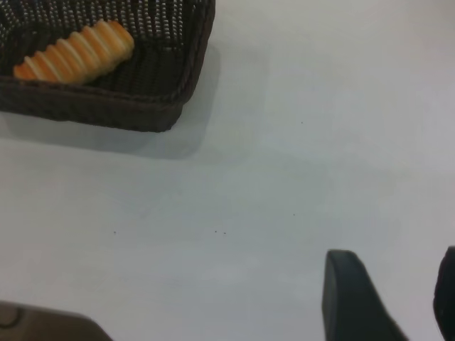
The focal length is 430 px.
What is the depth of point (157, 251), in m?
0.451
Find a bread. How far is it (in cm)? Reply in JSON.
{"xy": [86, 56], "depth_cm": 53.2}
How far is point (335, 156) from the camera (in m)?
0.512
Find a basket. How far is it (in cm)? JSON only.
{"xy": [163, 55], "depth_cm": 58.4}
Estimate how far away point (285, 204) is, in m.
0.479
